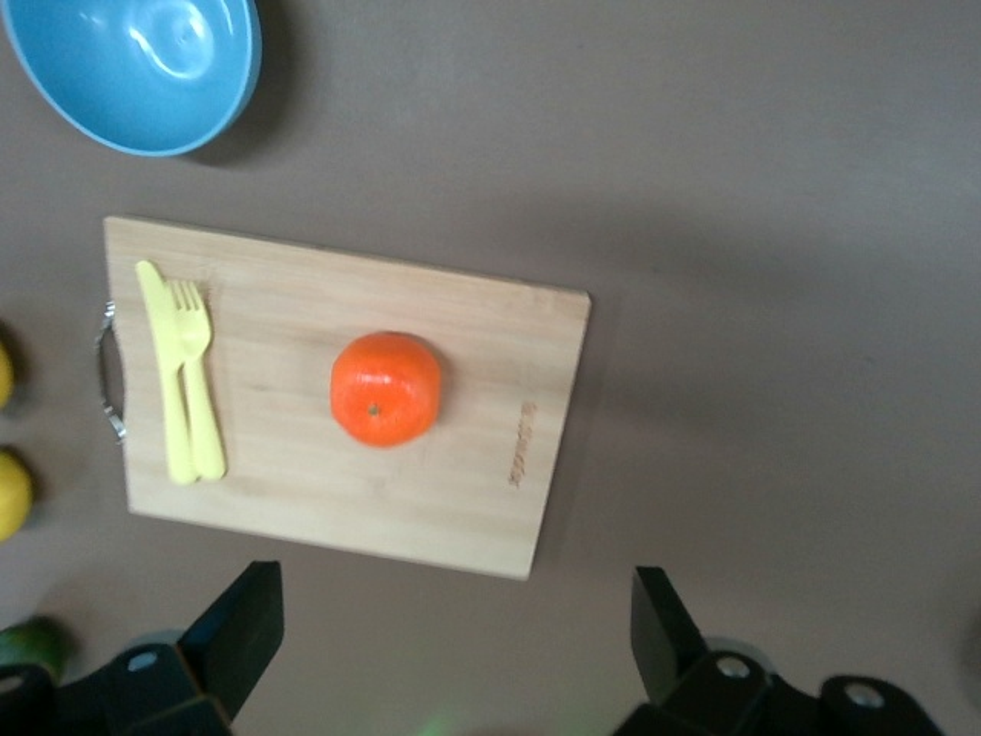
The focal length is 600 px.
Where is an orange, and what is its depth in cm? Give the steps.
Position in the image: (387, 376)
Edge pixels: (385, 331), (385, 445)
Apparent size = 445 - 331 = 114 px
Actual size ≈ 7.5 cm
Depth = focal length * actual size / apparent size = 600 * 7.5 / 114 = 39.5 cm
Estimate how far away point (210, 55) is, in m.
0.353
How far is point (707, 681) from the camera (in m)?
0.101
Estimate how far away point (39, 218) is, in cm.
40.8
